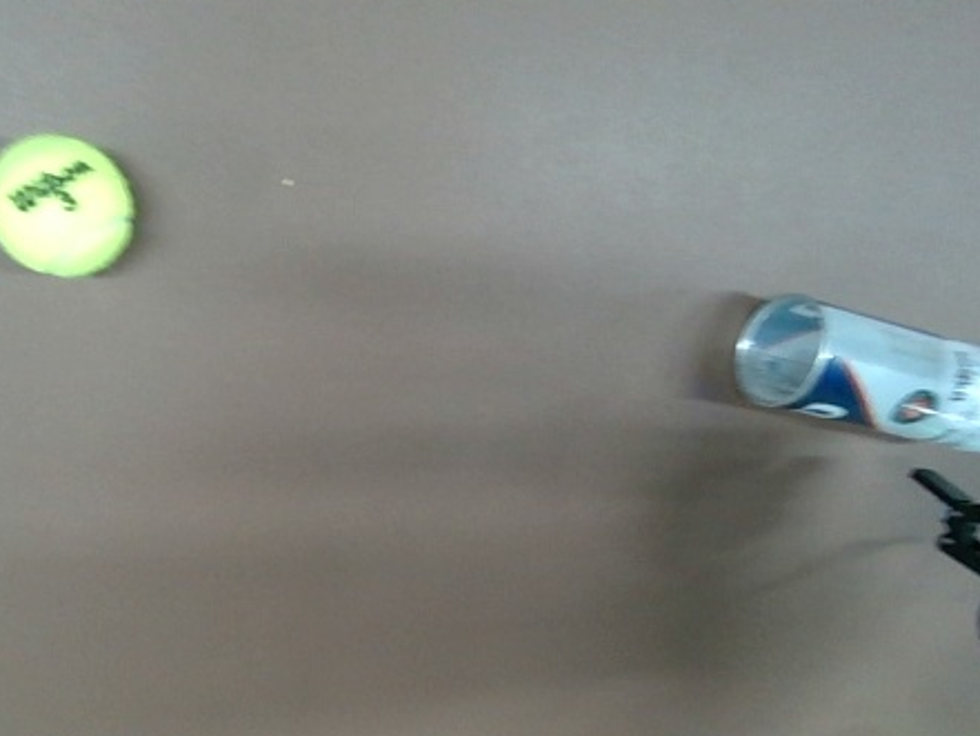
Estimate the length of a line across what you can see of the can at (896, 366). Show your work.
Real size ≈ 7.0 cm
Endpoints: (882, 429), (905, 327)
Apparent size = √((905 - 882)² + (429 - 327)²) = 105 px
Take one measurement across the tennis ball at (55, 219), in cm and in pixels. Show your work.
Real size ≈ 6.6 cm
Endpoints: (45, 273), (72, 138)
Apparent size = √((72 - 45)² + (273 - 138)²) = 138 px
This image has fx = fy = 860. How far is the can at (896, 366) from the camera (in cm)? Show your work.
Depth = focal length · real size / apparent size = 860 · 7.0 / 105 = 57.3 cm
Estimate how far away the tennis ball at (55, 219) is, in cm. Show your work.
Depth = focal length · real size / apparent size = 860 · 6.6 / 138 = 41.1 cm
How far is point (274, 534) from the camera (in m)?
0.55
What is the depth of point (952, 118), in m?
0.59
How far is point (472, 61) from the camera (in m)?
0.49
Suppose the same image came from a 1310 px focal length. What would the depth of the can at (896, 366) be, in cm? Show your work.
Depth = focal length · real size / apparent size = 1310 · 7.0 / 105 = 87.3 cm
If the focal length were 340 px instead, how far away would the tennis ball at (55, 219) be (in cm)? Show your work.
Depth = focal length · real size / apparent size = 340 · 6.6 / 138 = 16.3 cm
